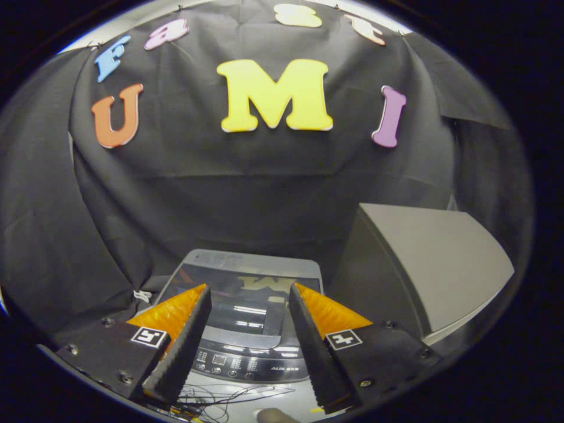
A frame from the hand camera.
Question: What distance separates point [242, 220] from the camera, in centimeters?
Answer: Depth: 72.1 cm.

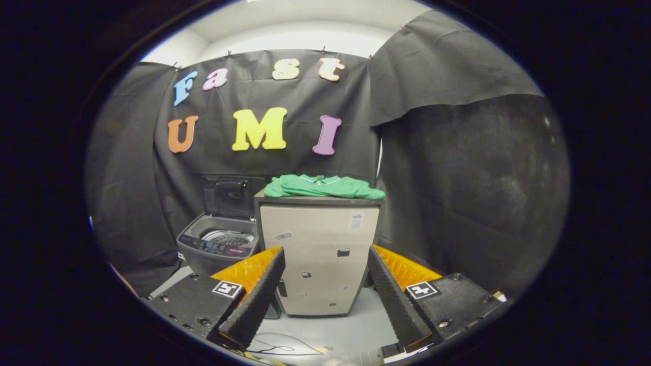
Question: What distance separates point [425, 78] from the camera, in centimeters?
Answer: Depth: 40.8 cm.

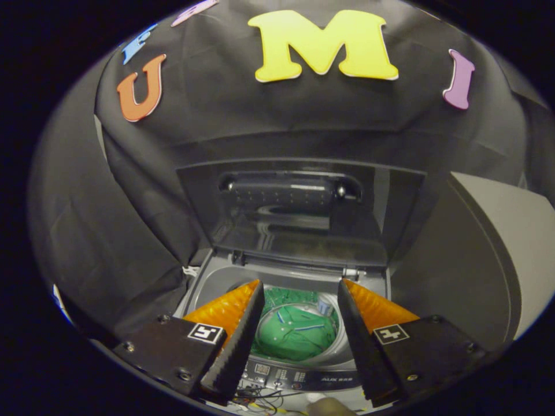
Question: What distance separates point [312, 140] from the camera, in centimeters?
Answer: Depth: 47.4 cm.

